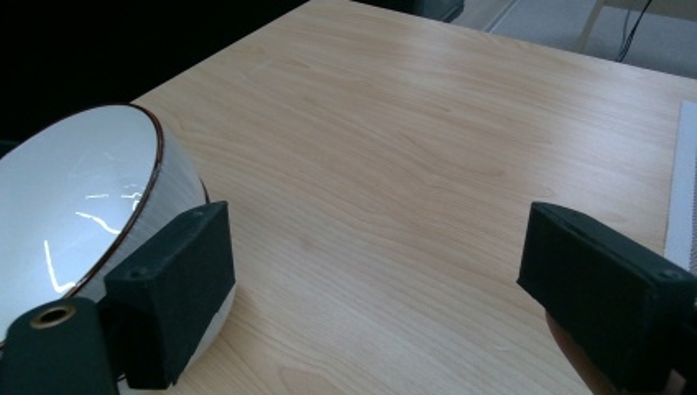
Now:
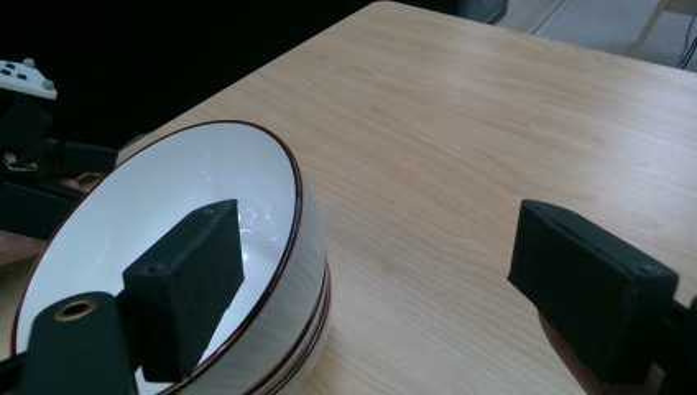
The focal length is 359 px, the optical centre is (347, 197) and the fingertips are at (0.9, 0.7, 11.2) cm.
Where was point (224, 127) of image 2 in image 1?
[114, 111]
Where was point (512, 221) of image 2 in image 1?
[425, 197]
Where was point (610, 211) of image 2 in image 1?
[514, 184]
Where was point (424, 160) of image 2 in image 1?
[349, 145]
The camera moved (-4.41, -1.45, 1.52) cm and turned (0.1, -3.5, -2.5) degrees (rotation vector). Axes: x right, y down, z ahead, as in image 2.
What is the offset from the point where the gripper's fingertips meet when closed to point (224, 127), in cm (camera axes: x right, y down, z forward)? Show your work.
Same point in image 1: (114, 111)
Lens distortion: small
Without the rotation = (114, 111) rotated by (-0.1, 3.5, 2.5) degrees = (148, 106)
Disparity in x = 148 - 224 = -76 px
Pixels from centre = 148 - 347 = -199 px
Depth = (focal length * move right - pixels from centre * move ahead) / disparity = (359 * (-4.41) - (-199) * 1.52) / (-76) = (-1583.19 - (-302.48)) / (-76) = -1280.71 / (-76) = 16.9 cm
Right of the camera = (x - centre x) * depth / focal length = (224 - 347) * 16.9 / 359 = -5.8 cm
Down from the camera = (y - centre y) * depth / focal length = (127 - 197) * 16.9 / 359 = -3.3 cm
Offset = (right, down, depth) - fingertips = (-5.8, -3.3, 16.9) - (0.9, 0.7, 11.2) = (-6.7, -4.0, 5.7) cm
Between the fingers? no
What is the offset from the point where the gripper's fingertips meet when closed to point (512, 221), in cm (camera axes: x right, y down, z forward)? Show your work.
Same point in image 1: (425, 197)
Lens distortion: small
Without the rotation = (425, 197) rotated by (-0.1, 3.5, 2.5) degrees = (448, 202)
Disparity in x = 448 - 512 = -64 px
Pixels from centre = 448 - 347 = 101 px
Depth = (focal length * move right - pixels from centre * move ahead) / disparity = (359 * (-4.41) - 101 * 1.52) / (-64) = (-1583.19 - 153.52) / (-64) = -1736.71 / (-64) = 27.1 cm
Right of the camera = (x - centre x) * depth / focal length = (512 - 347) * 27.1 / 359 = 12.5 cm
Down from the camera = (y - centre y) * depth / focal length = (221 - 197) * 27.1 / 359 = 1.8 cm
Offset = (right, down, depth) - fingertips = (12.5, 1.8, 27.1) - (0.9, 0.7, 11.2) = (11.6, 1.1, 15.9) cm
Between the fingers? no
